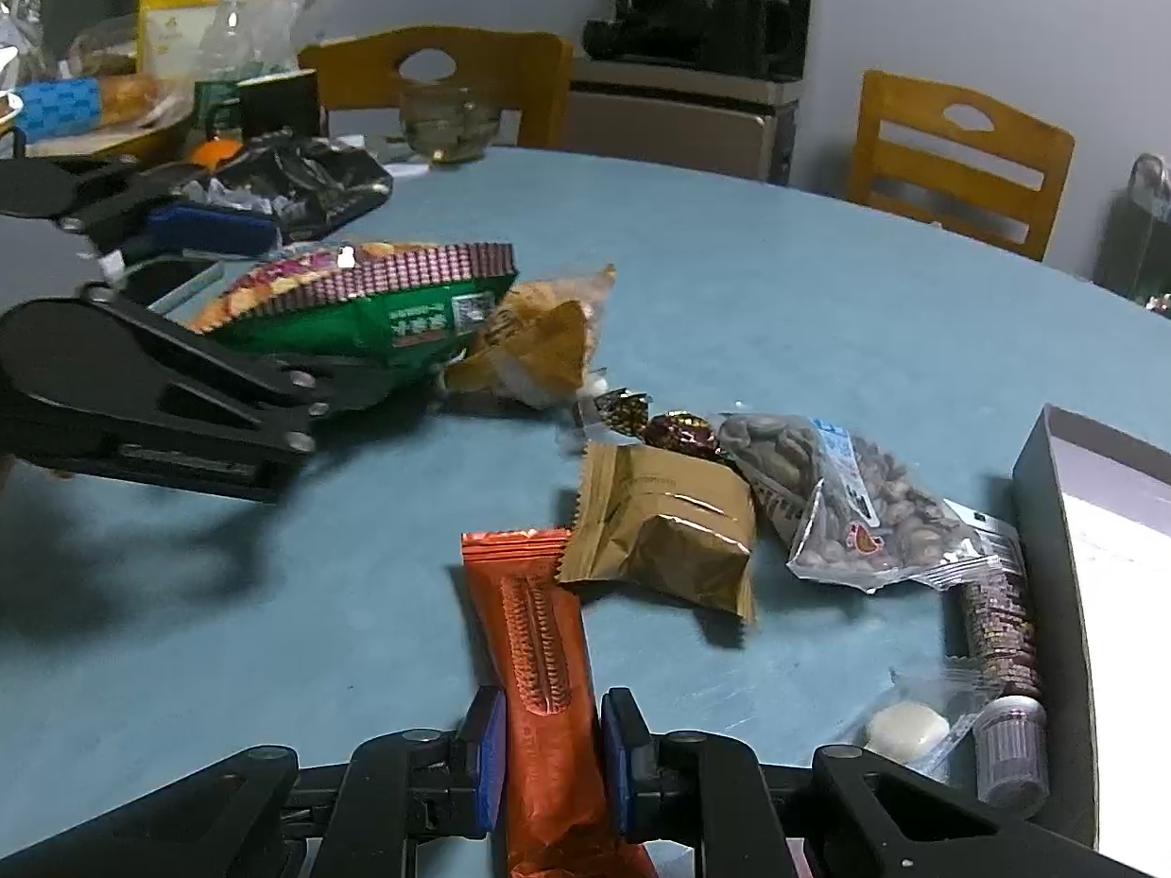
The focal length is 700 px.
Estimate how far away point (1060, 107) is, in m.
0.946
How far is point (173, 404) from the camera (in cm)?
15.7
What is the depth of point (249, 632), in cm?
20.2
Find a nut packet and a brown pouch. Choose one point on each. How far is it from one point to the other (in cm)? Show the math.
Nut packet: pixel (844, 494), depth ≈ 21.1 cm
Brown pouch: pixel (660, 527), depth ≈ 20.3 cm
Gap in the image plane ≈ 6.2 cm
Depth gap = 21.1 - 20.3 = 0.8 cm
Distance = √(gap in the image plane² + depth gap²) = √(6.2² + 0.8²) = 6.3 cm
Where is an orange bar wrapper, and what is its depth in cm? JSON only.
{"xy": [542, 674], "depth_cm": 15.0}
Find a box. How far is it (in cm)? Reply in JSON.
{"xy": [1049, 494], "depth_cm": 20.3}
